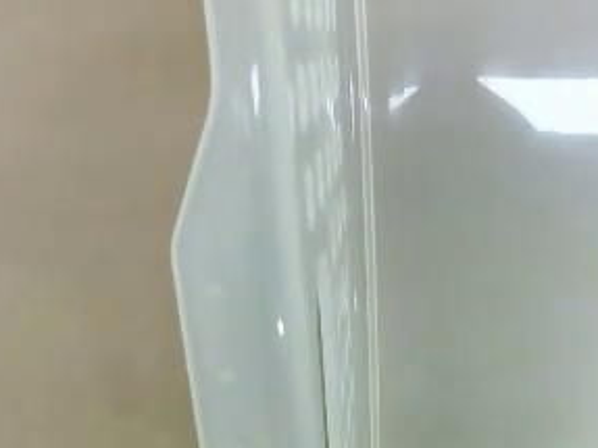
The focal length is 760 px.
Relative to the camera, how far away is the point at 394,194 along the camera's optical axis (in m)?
0.168

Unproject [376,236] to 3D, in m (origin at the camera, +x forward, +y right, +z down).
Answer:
(0.170, 0.017, 0.003)

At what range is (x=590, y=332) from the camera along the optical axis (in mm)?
174

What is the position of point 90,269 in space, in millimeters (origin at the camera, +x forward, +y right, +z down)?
(173, -49, 10)

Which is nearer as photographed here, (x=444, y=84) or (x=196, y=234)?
(x=196, y=234)

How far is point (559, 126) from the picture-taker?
16.2 cm

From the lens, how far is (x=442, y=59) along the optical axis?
0.161 metres

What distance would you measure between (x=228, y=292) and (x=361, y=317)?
0.089 meters

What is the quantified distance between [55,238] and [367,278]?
74 mm

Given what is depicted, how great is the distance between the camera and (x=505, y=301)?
17.3cm

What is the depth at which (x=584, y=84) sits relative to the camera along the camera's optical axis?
6.28 inches

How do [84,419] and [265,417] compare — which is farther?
[84,419]

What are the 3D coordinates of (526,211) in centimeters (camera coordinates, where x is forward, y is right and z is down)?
(16.7, 5.1, -0.4)

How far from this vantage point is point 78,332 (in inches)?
7.01

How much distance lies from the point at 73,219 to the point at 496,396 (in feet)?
0.363

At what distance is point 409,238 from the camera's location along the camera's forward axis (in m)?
0.171

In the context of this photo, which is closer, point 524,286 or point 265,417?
point 265,417

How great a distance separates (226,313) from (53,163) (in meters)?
0.098

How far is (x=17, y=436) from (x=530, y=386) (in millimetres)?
136

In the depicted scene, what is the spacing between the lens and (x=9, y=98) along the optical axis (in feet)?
0.537
